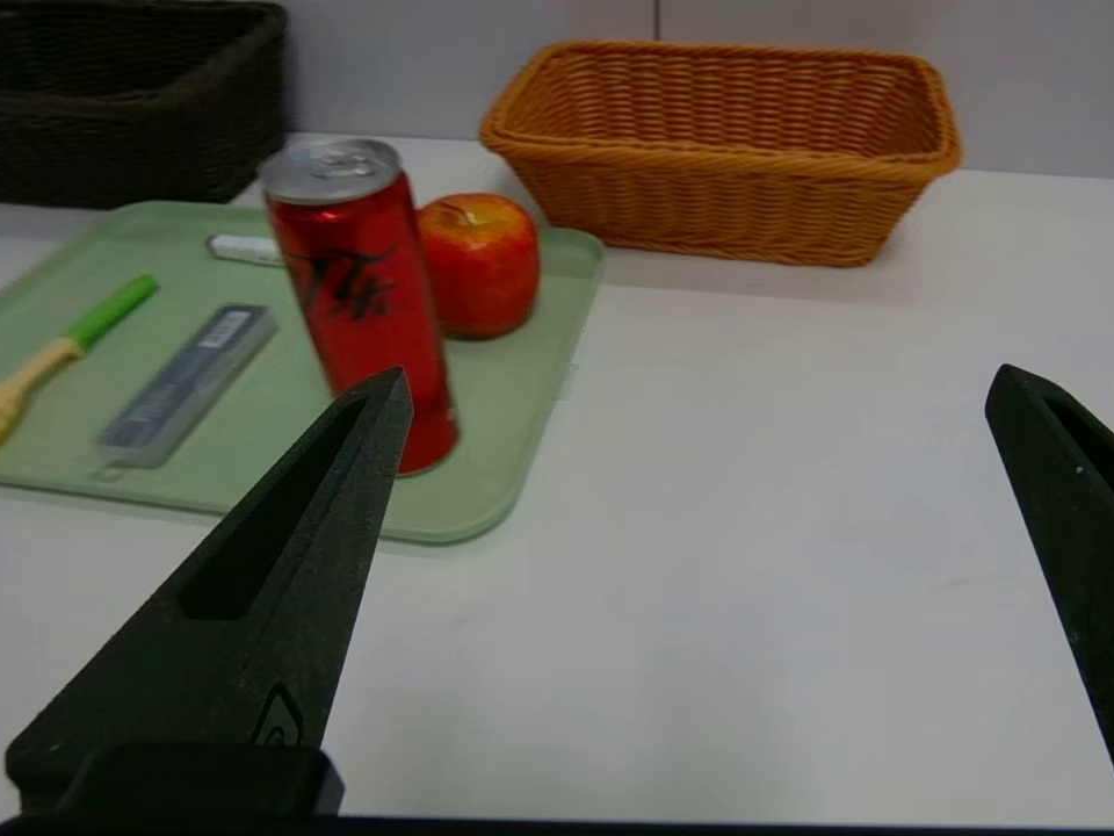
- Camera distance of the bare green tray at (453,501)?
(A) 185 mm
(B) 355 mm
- (B) 355 mm
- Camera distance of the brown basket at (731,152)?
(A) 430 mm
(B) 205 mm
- (A) 430 mm
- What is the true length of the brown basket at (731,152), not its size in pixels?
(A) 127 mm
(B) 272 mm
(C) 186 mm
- (B) 272 mm
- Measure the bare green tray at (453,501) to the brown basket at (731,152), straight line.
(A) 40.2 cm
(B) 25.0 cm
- (B) 25.0 cm
